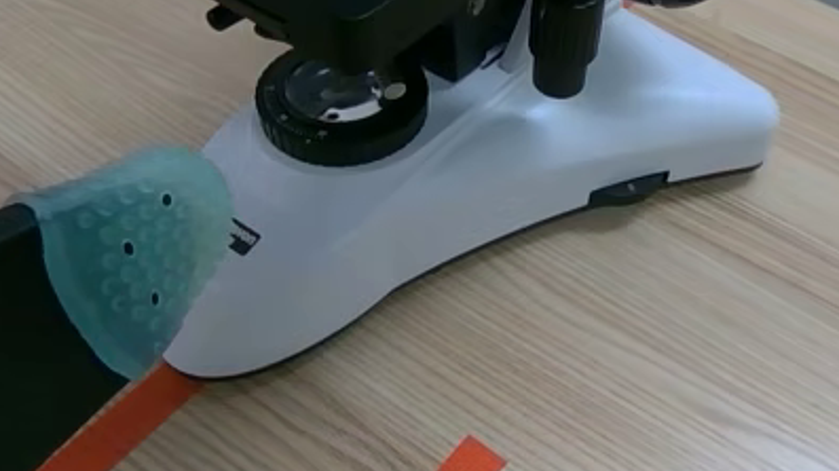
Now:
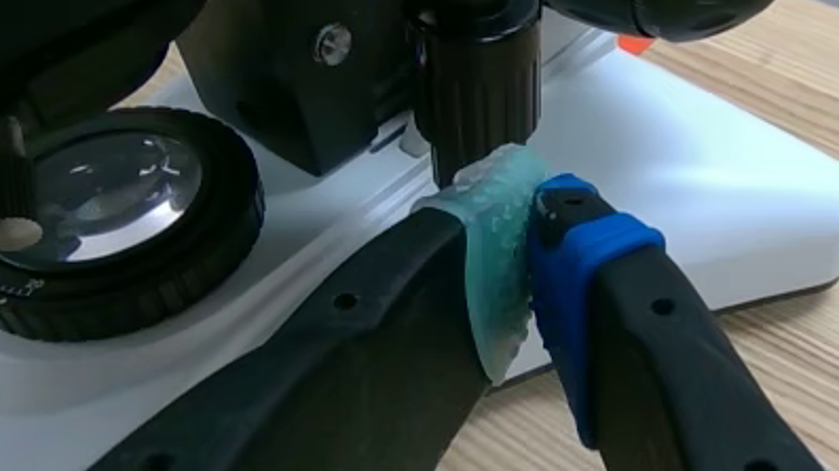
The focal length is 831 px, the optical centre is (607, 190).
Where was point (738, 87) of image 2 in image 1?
[696, 37]
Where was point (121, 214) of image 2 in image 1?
[352, 98]
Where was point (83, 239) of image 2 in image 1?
[335, 110]
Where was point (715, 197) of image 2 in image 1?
[685, 106]
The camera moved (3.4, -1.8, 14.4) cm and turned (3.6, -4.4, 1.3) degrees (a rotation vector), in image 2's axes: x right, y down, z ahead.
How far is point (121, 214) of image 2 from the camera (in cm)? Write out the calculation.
In image 1: (352, 98)
Lens distortion: small
Without the rotation = (352, 98) rotated by (-3.6, 4.4, -1.3) degrees = (420, 157)
Parallax in x = 420 - 121 = 299 px
Pixels from centre = 420 - 607 = -187 px
Depth = (focal length × move right - pixels from centre × move ahead) / parallax = (831 × 3.4 - (-187) × 14.4) / 299 = (2825.4 - (-2692.8)) / 299 = 5518.2 / 299 = 18.5 cm
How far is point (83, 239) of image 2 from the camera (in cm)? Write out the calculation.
In image 1: (335, 110)
Lens distortion: small
Without the rotation = (335, 110) rotated by (-3.6, 4.4, -1.3) degrees = (404, 169)
Parallax in x = 404 - 83 = 321 px
Pixels from centre = 404 - 607 = -203 px
Depth = (focal length × move right - pixels from centre × move ahead) / parallax = (831 × 3.4 - (-203) × 14.4) / 321 = (2825.4 - (-2923.2)) / 321 = 5748.6 / 321 = 17.9 cm
